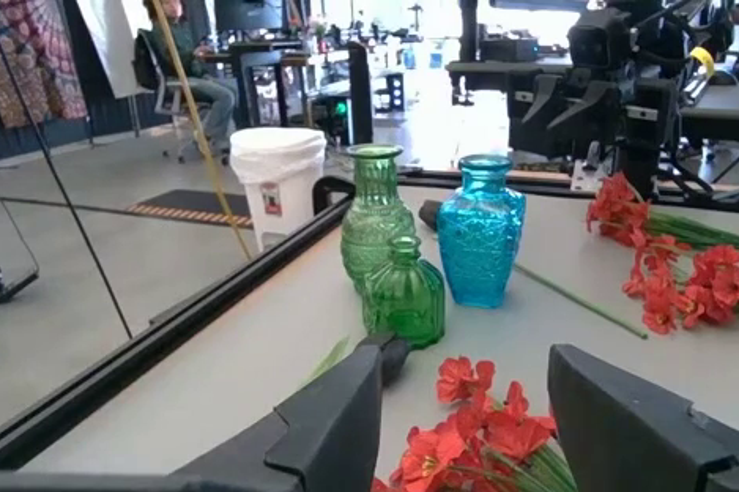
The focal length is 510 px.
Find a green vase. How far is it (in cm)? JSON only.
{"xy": [405, 289], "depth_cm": 39.4}
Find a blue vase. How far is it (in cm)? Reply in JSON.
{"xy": [482, 212], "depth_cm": 42.1}
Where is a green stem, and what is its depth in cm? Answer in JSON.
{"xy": [531, 275], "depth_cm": 51.6}
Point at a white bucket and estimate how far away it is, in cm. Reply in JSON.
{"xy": [276, 155], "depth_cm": 205.5}
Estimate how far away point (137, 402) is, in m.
0.352
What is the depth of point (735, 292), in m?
0.413
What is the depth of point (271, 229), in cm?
223.7
